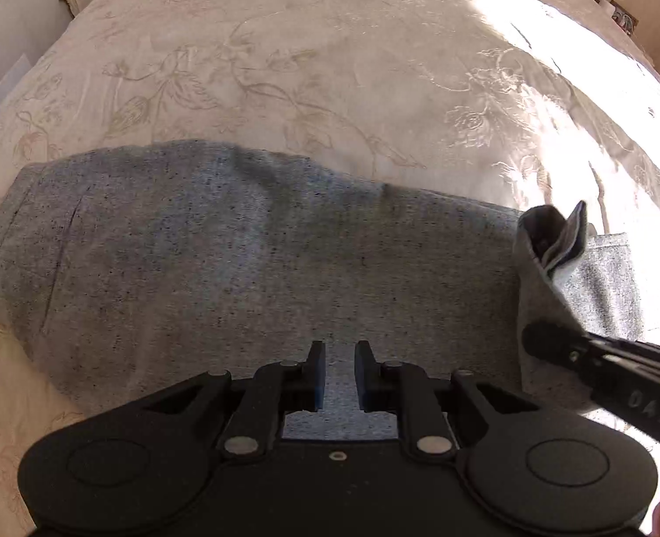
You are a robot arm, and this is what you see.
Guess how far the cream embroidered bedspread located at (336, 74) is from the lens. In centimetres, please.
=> ~28.1cm
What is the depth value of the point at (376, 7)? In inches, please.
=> ~13.8in
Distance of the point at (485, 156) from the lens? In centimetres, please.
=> ~26.3cm
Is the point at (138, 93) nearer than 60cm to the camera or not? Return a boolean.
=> True
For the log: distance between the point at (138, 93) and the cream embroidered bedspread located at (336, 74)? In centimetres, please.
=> ~20.3cm
